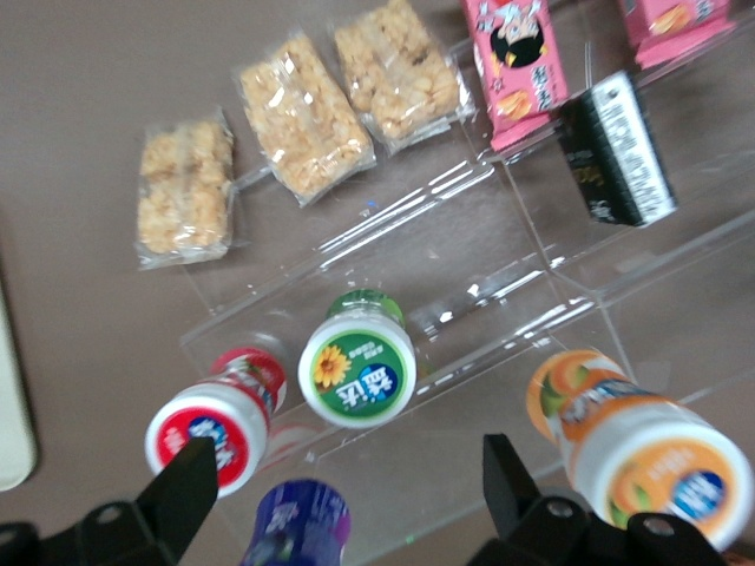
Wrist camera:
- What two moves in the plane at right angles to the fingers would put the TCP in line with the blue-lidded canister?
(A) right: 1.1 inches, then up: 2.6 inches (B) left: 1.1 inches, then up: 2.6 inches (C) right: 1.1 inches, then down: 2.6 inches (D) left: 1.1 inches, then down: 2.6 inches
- D
